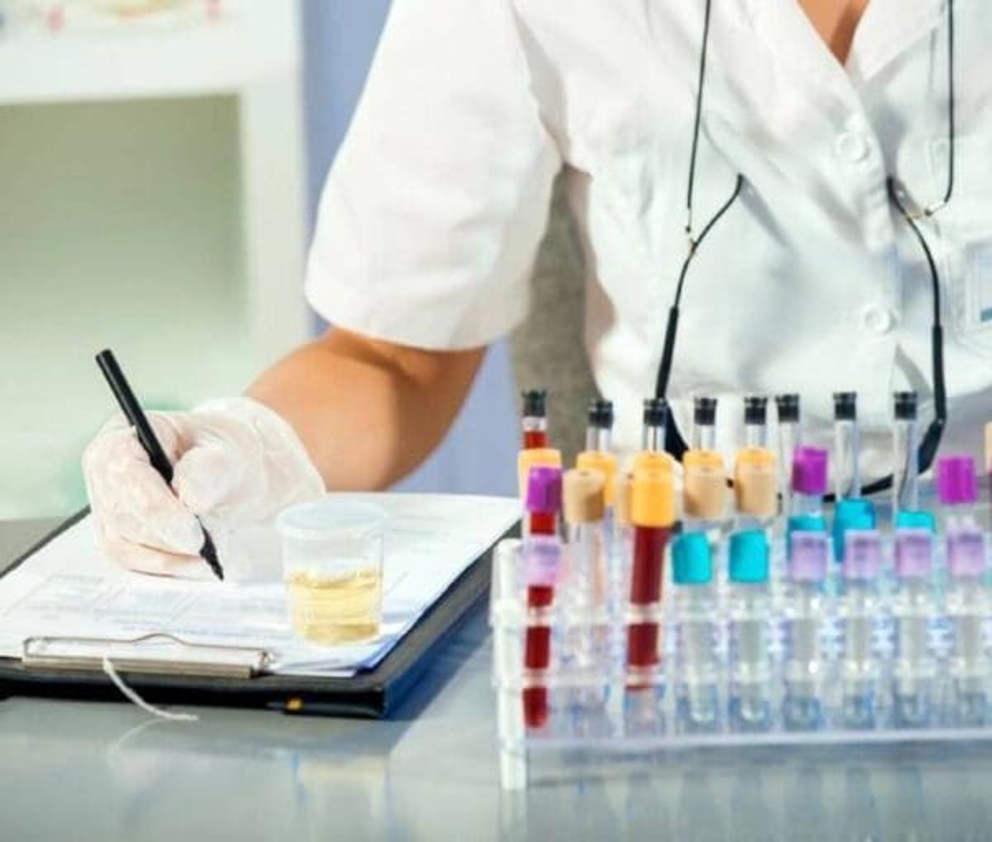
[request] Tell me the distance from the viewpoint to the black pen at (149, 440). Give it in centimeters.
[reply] about 145.3 centimeters
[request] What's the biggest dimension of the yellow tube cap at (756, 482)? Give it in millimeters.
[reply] about 30 millimeters
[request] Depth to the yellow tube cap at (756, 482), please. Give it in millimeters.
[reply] about 1226 millimeters
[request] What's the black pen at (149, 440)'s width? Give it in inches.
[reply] about 0.4 inches
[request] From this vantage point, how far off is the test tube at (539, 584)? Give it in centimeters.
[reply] about 121.9 centimeters
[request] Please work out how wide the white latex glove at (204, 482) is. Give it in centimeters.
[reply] about 11.1 centimeters
